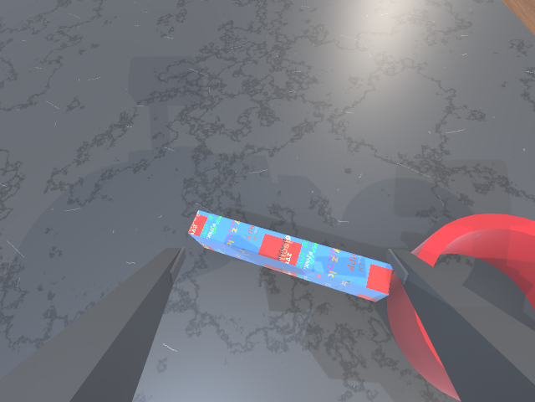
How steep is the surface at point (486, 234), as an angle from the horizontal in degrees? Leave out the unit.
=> 90
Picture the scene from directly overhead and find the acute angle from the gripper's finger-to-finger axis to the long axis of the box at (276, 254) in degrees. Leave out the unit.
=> 19
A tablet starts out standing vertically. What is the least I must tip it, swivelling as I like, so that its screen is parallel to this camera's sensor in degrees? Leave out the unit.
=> 63
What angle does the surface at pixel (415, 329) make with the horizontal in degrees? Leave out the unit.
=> 90
